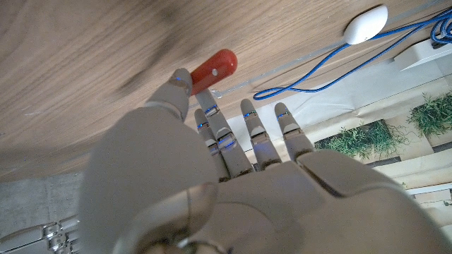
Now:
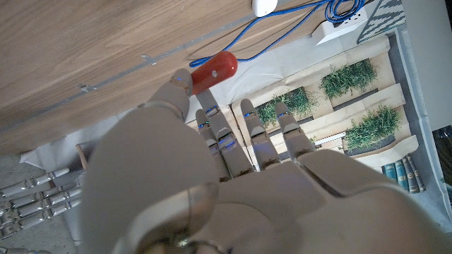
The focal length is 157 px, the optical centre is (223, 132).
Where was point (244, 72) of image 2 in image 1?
[305, 101]
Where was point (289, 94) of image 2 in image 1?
[364, 127]
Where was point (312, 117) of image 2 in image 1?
[399, 158]
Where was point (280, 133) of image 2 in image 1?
hidden
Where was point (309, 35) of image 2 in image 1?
[390, 60]
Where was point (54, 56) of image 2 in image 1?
[140, 95]
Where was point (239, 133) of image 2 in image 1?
hidden
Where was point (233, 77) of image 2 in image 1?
[291, 107]
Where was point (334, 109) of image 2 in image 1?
[435, 149]
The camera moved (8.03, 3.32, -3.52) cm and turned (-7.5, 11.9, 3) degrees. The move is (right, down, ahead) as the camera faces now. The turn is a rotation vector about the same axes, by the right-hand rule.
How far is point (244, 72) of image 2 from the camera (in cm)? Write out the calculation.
Same point in image 1: (305, 101)
Lens distortion: small, but non-square pixels can throw off triangulation
Estimated depth ≈ 63.7 cm
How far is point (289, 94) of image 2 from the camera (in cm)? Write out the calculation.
Same point in image 1: (364, 127)
Lens distortion: small
Without the rotation = (364, 127) rotated by (7.5, -11.9, -3) degrees = (314, 103)
Parallax in x = 314 − 289 = 25 px
Pixels from centre = 314 − 223 = 91 px
Depth = (focal length × move right − pixels from centre × move ahead) / parallax = (157 × 8.03 − 91 × (-3.52)) / 25 = (1260.71 − (-320.32)) / 25 = 1581.03 / 25 = 63.2 cm
